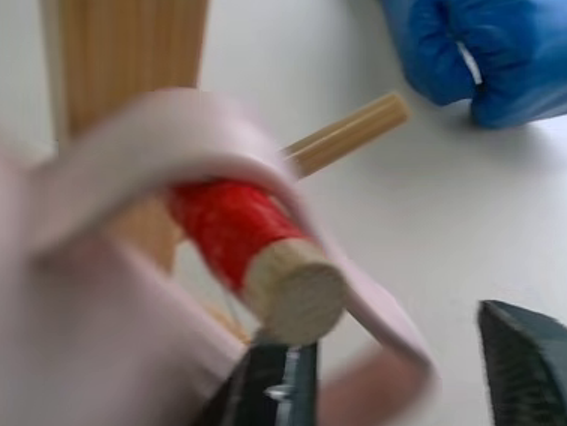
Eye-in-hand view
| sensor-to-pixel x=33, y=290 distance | 0.067 m |
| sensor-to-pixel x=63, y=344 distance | 0.070 m |
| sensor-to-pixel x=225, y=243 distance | 0.066 m |
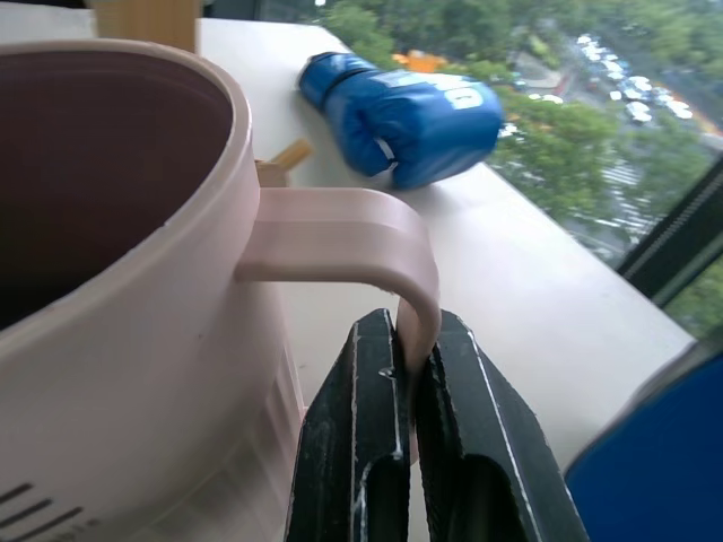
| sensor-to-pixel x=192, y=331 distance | 0.067 m |
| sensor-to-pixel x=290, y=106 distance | 0.467 m |
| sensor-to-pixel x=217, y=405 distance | 0.080 m |
